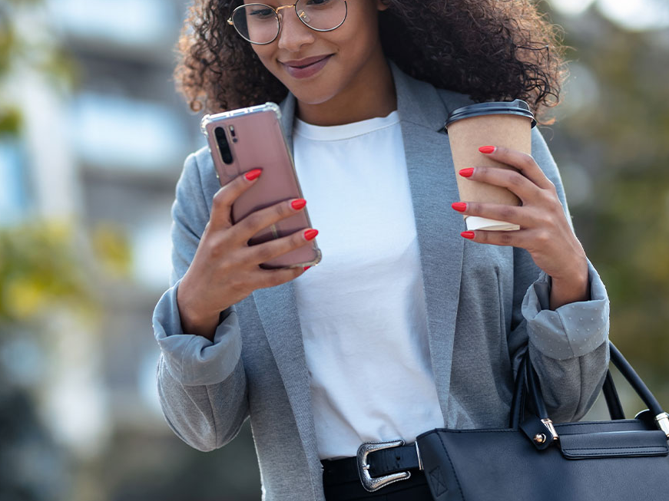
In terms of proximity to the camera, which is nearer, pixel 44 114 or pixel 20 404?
pixel 20 404

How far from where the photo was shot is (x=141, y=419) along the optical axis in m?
32.0

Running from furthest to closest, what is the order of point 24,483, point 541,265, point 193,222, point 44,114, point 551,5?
point 44,114 > point 24,483 > point 551,5 > point 193,222 > point 541,265

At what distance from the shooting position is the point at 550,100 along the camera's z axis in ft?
7.77

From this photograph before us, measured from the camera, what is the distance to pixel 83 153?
31.9m

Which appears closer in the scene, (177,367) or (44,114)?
(177,367)

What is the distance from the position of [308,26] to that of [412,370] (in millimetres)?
665

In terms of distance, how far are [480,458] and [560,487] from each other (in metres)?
0.14

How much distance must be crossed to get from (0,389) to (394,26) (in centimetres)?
1607

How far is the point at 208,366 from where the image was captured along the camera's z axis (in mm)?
1915

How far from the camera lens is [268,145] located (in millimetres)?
1793

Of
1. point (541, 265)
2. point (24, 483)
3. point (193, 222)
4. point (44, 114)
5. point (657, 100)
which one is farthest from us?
point (44, 114)

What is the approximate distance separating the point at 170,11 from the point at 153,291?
8.86 m

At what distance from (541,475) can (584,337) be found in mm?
259

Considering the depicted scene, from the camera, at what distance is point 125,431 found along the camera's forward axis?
32.0m

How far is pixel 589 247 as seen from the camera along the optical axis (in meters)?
13.5

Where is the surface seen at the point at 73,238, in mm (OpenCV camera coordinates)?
(-1813, -86, 7826)

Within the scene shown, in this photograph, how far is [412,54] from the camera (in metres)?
2.34

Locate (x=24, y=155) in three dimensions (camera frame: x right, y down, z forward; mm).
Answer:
(-7508, -2313, 27389)

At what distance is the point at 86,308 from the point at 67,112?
2455cm

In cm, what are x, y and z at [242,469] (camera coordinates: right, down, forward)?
(-184, 440, 2244)

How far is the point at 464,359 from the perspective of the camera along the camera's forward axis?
2.06 meters
